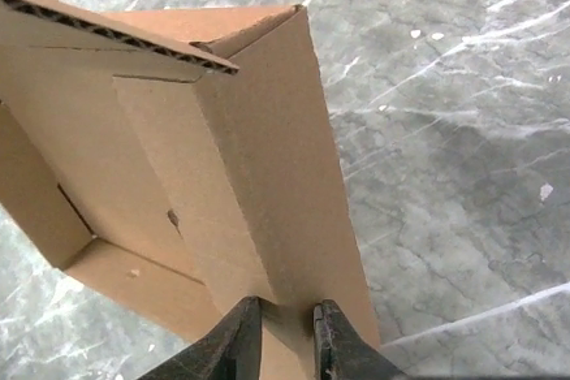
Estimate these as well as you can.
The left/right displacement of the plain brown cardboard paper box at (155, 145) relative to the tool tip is 3 cm to the left.
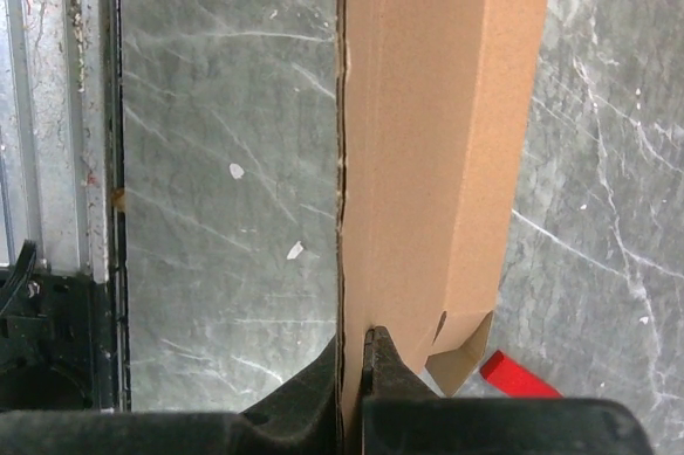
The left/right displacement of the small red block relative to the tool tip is 11 cm to the right.
